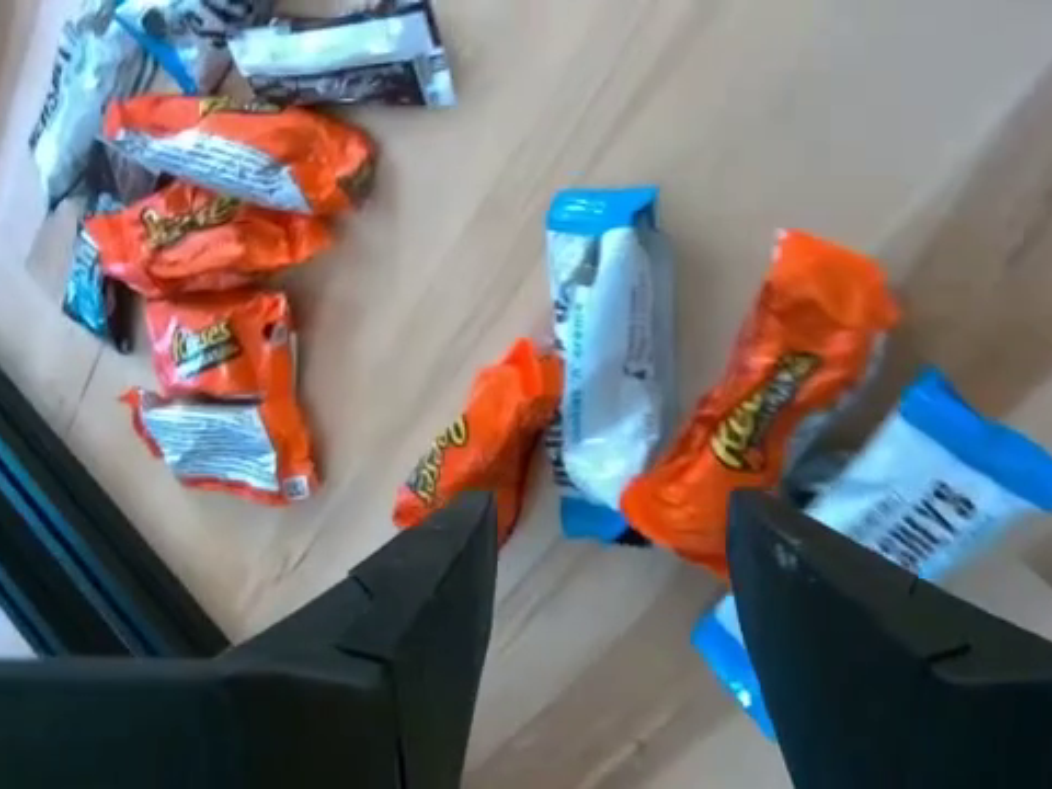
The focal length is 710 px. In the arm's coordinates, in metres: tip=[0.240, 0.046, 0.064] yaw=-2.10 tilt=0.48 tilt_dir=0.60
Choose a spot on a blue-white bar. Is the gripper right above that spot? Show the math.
Blue-white bar: at (605, 351)
Where the gripper would land: (707, 449)
Error right in the image ≈ -0.025 m
Error up in the image ≈ 0.021 m
Image right, in the arm's axes = (cos(yaw), sin(yaw)) = (cos(-2.10), sin(-2.10)) = (-0.505, -0.863)
Image up, in the arm's axes = (-sin(yaw), cos(yaw)) = (0.863, -0.505)
Move = error right * image right + error up * image up = -0.025 * (-0.505, -0.863) + 0.021 * (0.863, -0.505) = (0.031, 0.011) m
Target = tip + move = (0.240, 0.046) + (0.031, 0.011) = (0.271, 0.057) m
Distance to move = sqrt(0.031^2 + 0.011^2) = 0.033 m
Lined up (within 0.02 m)? 0.033 >= 0.02, so no
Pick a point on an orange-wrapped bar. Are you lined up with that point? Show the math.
Orange-wrapped bar: at (748, 417)
Where the gripper would land: (707, 449)
Error right in the image ≈ 0.009 m
Error up in the image ≈ 0.008 m
Image right, in the arm's axes = (cos(yaw), sin(yaw)) = (cos(-2.10), sin(-2.10)) = (-0.505, -0.863)
Image up, in the arm's axes = (-sin(yaw), cos(yaw)) = (0.863, -0.505)
Move = error right * image right + error up * image up = 0.009 * (-0.505, -0.863) + 0.008 * (0.863, -0.505) = (0.002, -0.012) m
Target = tip + move = (0.240, 0.046) + (0.002, -0.012) = (0.242, 0.034) m
Distance to move = sqrt(0.002^2 + (-0.012)^2) = 0.012 m
Lined up (within 0.02 m)? 0.012 < 0.02, so yes
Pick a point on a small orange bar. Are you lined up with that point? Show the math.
Small orange bar: at (474, 439)
Where the gripper would land: (707, 449)
Error right in the image ≈ -0.056 m
Error up in the image ≈ -0.001 m
Image right, in the arm's axes = (cos(yaw), sin(yaw)) = (cos(-2.10), sin(-2.10)) = (-0.505, -0.863)
Image up, in the arm's axes = (-sin(yaw), cos(yaw)) = (0.863, -0.505)
Move = error right * image right + error up * image up = -0.056 * (-0.505, -0.863) + (-0.001) * (0.863, -0.505) = (0.027, 0.049) m
Target = tip + move = (0.240, 0.046) + (0.027, 0.049) = (0.267, 0.095) m
Distance to move = sqrt(0.027^2 + 0.049^2) = 0.056 m
Lined up (within 0.02 m)? 0.056 >= 0.02, so no
